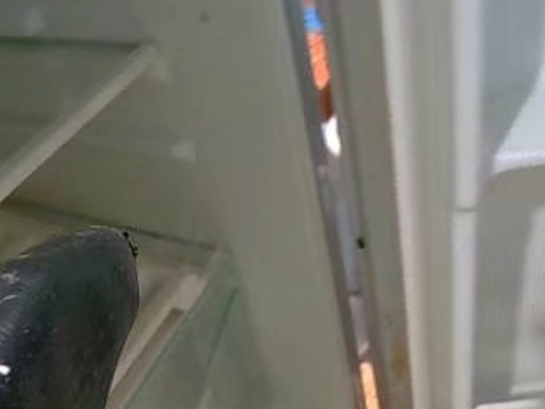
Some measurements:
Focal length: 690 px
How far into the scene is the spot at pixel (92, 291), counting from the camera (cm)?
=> Its depth is about 8.6 cm.
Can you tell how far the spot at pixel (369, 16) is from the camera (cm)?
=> 34.8 cm, roughly.
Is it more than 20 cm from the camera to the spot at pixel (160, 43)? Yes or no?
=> yes
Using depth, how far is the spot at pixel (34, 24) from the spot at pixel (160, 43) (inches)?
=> I'd say 3.5 in.
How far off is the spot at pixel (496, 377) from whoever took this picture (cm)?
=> It's about 55.4 cm away.
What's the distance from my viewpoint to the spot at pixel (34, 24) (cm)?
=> Approximately 44.6 cm.
